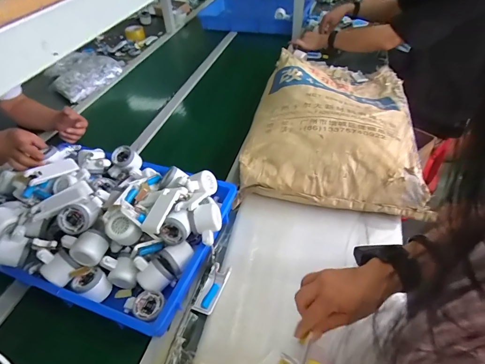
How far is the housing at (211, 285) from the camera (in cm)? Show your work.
Endpoints: (229, 267), (205, 314)
Physical span ≈ 10.8 cm
Span in pixels = sqrt((229 - 205)^2 + (314 - 267)^2) = 53 px
Focal length ≈ 310 px
Distance from the camera = focal length * physical span / span in pixels = 310 * 10.8 / 53 = 63.2 cm
